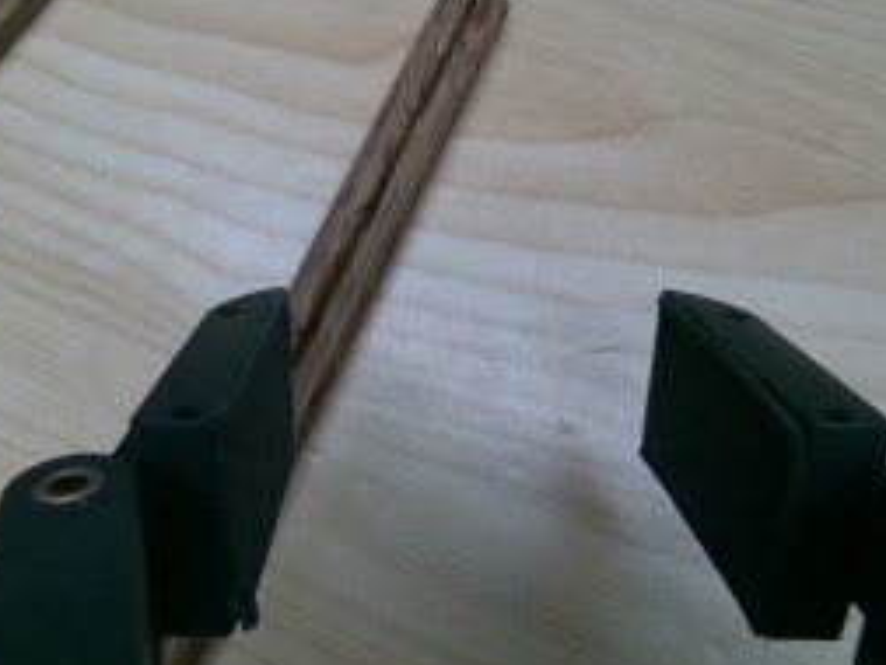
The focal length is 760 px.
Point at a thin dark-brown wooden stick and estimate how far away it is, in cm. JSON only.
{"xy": [344, 260], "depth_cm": 13.6}
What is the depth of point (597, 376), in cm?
12.7
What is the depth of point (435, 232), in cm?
13.9
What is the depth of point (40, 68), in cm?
15.5
